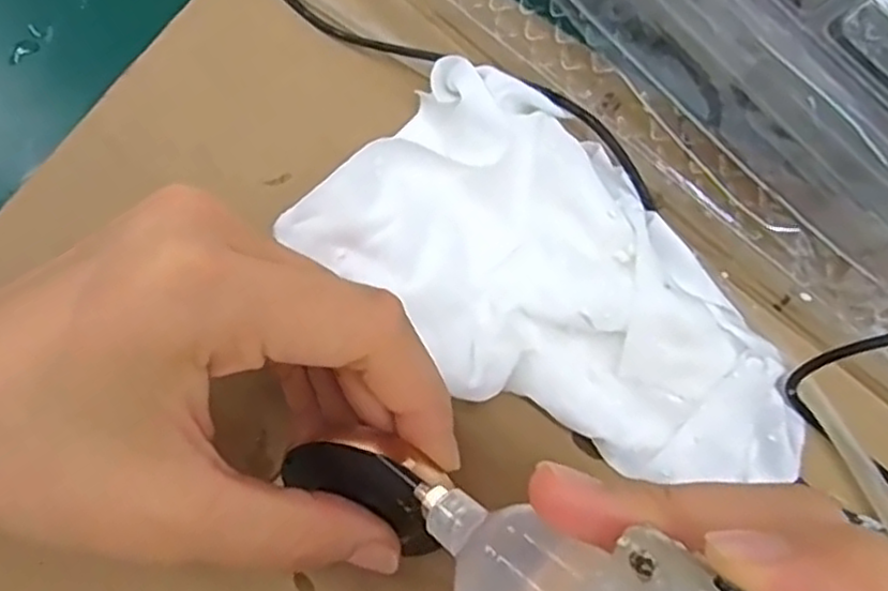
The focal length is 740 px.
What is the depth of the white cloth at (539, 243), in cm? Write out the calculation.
Edge pixels: (398, 128), (794, 482)
True size ≈ 14.8 cm
Size in pixels = √((794 − 398)² + (482 − 128)²) = 531 px
Depth = focal length × true size / size in pixels = 740 × 14.8 / 531 = 20.6 cm
